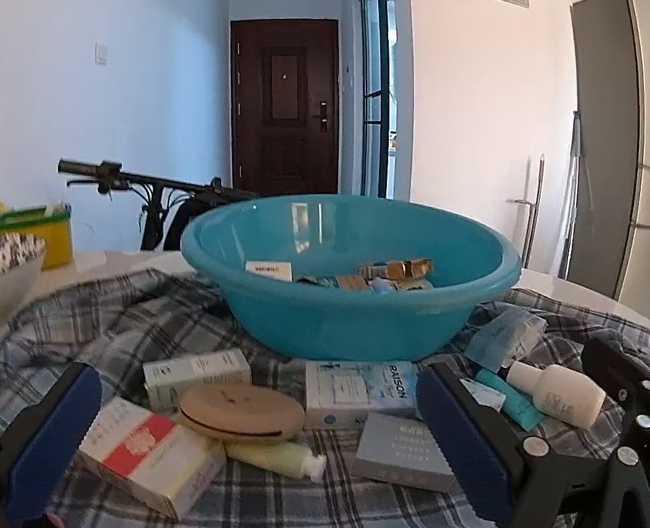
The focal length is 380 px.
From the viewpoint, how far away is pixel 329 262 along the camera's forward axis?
508mm

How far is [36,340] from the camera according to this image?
0.272 m

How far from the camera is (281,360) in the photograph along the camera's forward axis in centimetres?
30.6

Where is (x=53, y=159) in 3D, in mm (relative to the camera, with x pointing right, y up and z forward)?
(-838, 331, 928)

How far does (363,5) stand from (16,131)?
3.025m

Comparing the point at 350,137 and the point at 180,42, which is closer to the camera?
the point at 180,42

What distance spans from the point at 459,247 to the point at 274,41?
4.146 metres

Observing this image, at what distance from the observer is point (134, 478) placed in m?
0.164

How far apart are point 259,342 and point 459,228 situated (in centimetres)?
28.3

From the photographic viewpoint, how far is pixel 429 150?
5.201ft

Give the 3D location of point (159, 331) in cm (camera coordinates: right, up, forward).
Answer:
(-14.1, -5.9, 30.2)

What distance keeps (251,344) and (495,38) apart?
69.79 inches

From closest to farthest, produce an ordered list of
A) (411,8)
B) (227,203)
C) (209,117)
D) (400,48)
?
(227,203) → (411,8) → (400,48) → (209,117)

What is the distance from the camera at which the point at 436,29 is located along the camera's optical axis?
4.575ft

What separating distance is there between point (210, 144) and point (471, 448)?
132.19 inches

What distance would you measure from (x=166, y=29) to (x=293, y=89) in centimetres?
229.8

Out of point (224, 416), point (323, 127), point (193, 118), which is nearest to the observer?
point (224, 416)

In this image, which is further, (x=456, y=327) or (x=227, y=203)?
(x=227, y=203)

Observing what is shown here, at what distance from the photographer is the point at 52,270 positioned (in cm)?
48.7

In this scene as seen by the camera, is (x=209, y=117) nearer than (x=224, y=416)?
No

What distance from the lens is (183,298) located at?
403 millimetres

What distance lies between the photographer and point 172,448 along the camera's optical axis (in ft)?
0.627

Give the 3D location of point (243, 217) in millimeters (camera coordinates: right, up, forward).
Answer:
(-101, 59, 462)
